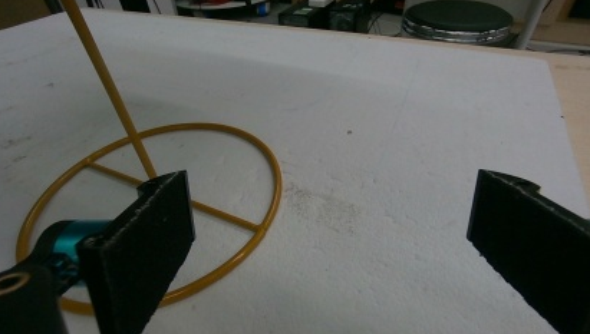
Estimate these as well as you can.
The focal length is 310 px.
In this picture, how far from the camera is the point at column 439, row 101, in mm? approx. 279 mm
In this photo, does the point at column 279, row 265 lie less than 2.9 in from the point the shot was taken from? no
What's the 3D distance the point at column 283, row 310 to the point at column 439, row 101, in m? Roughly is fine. approx. 0.23 m
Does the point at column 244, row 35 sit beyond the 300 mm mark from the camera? yes
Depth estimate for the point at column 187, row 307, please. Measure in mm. approx. 149 mm
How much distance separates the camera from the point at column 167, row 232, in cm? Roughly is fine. approx. 8 cm
